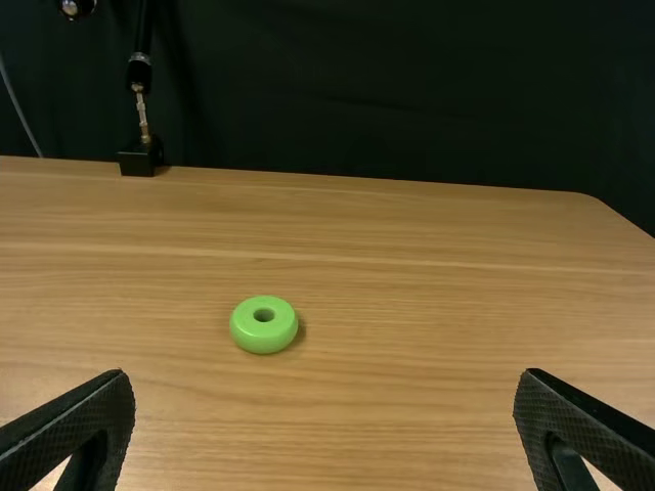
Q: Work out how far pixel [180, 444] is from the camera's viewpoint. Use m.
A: 0.238 meters
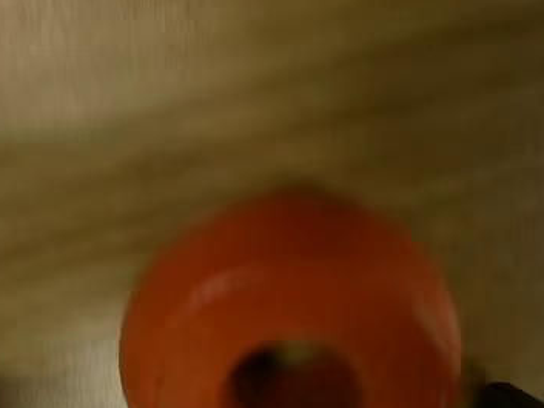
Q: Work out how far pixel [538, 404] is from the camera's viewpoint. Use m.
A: 0.080 meters
